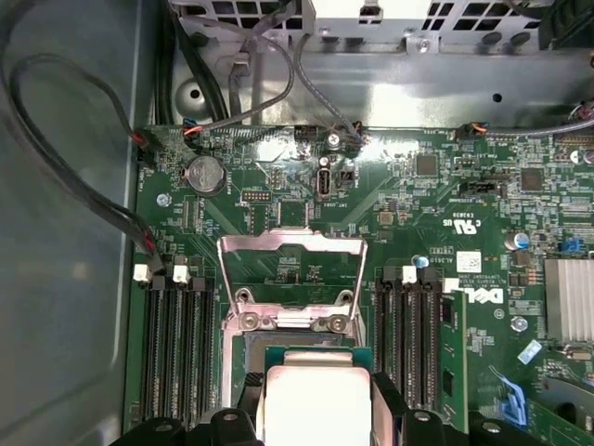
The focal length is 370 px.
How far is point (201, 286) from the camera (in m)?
0.190
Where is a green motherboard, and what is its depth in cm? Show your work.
Position in the image: (475, 213)
Opposite edges: (165, 275), (547, 289)
Size in the image = sqrt((547 - 165)**2 + (289 - 275)**2) = 382 px
Actual size ~ 20.4 cm
Distance = focal length * actual size / size in the image = 370 * 20.4 / 382 = 19.8 cm
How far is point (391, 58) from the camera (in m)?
0.226
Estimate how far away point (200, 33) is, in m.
0.224
